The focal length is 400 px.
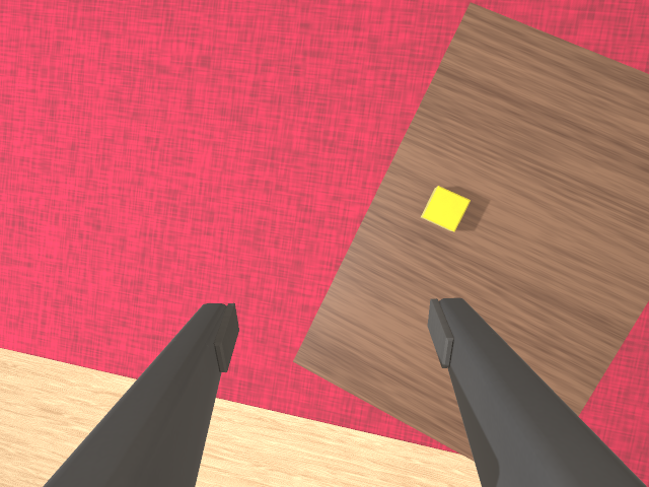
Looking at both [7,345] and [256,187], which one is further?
[7,345]

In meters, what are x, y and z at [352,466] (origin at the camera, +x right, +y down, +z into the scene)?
(0.089, 0.714, 1.288)

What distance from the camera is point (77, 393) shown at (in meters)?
1.439

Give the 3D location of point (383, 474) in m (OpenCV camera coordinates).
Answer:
(0.188, 0.731, 1.273)

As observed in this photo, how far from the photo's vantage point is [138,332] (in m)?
0.488

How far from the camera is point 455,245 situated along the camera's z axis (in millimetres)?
420

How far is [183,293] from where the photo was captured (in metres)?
0.475

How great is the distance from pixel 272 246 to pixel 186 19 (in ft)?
0.900

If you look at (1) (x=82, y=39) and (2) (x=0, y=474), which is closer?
(1) (x=82, y=39)

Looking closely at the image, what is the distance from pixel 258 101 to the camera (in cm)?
44.7

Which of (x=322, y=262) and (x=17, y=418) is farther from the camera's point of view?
(x=17, y=418)

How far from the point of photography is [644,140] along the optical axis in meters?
0.386

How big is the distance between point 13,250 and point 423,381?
1.727 feet

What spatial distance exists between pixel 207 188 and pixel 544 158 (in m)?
0.360

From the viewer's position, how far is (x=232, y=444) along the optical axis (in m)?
1.352

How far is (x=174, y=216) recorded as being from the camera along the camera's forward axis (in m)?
0.471

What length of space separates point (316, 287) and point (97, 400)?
4.461ft
